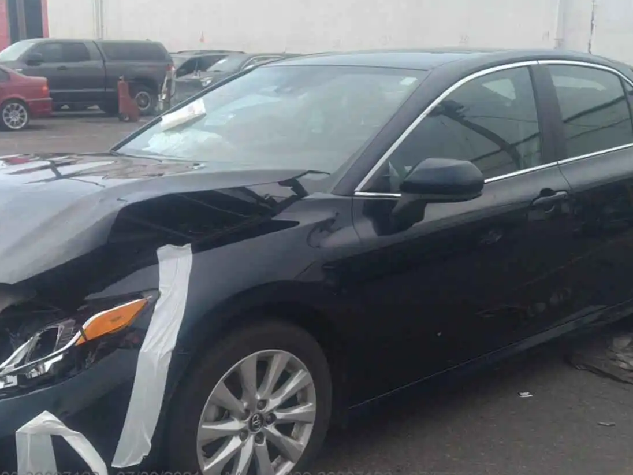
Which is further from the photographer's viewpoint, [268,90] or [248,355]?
[268,90]

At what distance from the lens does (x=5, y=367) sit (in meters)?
2.86

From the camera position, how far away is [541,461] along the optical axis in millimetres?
3916

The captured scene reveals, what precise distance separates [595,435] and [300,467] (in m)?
1.48

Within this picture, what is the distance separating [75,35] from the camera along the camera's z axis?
117 ft

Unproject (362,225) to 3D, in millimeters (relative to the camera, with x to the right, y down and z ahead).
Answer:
(177, -47, 3619)

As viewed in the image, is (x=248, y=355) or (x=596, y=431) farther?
(x=596, y=431)

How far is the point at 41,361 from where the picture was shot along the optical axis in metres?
2.82

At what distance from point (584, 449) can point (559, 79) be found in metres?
1.84

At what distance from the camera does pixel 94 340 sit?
2852 mm

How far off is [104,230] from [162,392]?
1.83 ft

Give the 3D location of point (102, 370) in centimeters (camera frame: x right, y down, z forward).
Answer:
(-66, 41, 283)

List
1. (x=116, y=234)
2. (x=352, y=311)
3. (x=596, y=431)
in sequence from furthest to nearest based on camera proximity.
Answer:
1. (x=596, y=431)
2. (x=352, y=311)
3. (x=116, y=234)

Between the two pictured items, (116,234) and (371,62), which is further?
(371,62)

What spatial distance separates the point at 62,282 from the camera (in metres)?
2.92

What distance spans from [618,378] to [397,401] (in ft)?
5.20

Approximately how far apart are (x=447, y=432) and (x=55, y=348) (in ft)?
6.50

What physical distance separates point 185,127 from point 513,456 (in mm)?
2184

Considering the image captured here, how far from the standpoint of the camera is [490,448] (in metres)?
4.01

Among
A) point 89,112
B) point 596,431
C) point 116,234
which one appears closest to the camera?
point 116,234

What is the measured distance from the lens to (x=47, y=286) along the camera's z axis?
9.58 feet

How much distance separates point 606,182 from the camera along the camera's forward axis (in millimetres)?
4678

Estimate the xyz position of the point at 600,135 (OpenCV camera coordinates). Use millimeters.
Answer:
(1449, -519, 4851)
